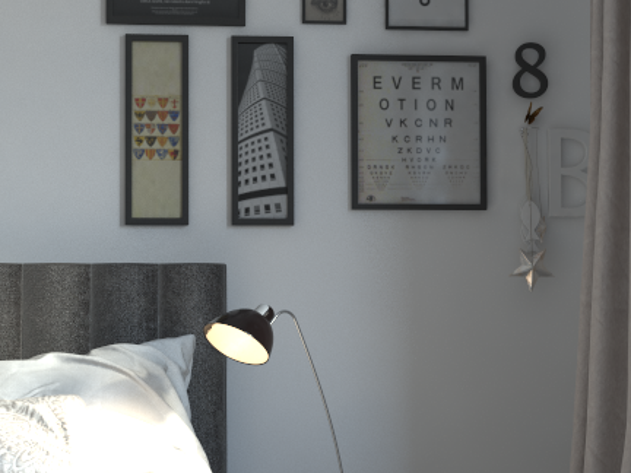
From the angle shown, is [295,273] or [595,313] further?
[295,273]

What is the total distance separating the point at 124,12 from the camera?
3450 millimetres

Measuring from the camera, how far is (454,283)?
346cm

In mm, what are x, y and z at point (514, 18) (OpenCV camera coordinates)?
(541, -591, 3531)

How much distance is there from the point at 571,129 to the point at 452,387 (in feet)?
2.52

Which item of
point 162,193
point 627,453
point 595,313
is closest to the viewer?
point 627,453

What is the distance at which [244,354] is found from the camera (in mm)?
2898

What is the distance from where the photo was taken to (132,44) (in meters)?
3.45

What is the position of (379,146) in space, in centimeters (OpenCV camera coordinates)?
(17, -24, 347)

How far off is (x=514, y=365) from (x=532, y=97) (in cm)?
73

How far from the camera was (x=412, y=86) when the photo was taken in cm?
349

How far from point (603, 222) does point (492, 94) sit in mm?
649

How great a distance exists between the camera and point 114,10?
3447mm

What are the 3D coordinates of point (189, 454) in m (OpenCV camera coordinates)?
(-0.29, 0.49, 2.92)

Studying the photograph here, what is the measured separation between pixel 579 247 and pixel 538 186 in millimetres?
200

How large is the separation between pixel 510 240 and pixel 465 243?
124 mm

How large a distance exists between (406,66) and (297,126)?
0.34m

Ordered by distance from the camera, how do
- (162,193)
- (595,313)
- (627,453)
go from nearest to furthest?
(627,453), (595,313), (162,193)

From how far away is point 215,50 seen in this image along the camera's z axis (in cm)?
347

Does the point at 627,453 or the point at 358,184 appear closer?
the point at 627,453

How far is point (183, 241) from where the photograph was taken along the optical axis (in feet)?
11.2

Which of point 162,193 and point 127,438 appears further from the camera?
point 162,193

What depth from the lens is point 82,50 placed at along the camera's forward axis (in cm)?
345
